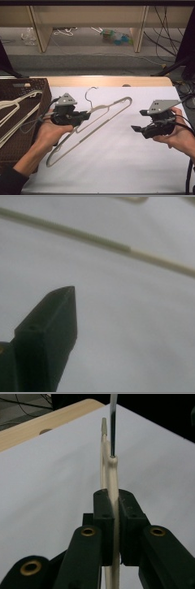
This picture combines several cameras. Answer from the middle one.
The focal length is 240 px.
In camera coordinates, the spot at pixel (140, 301) has a depth of 27.6 centimeters.
Between the spot at pixel (169, 226) and the spot at pixel (40, 366), the distance is 31.9 centimeters.
From where the picture was taken, the spot at pixel (55, 373) is about 7.8 centimeters away.
The depth of the spot at pixel (169, 226) is 34.0 centimeters.
The distance from the camera to the spot at pixel (40, 366) comes out to 7.2 centimeters.
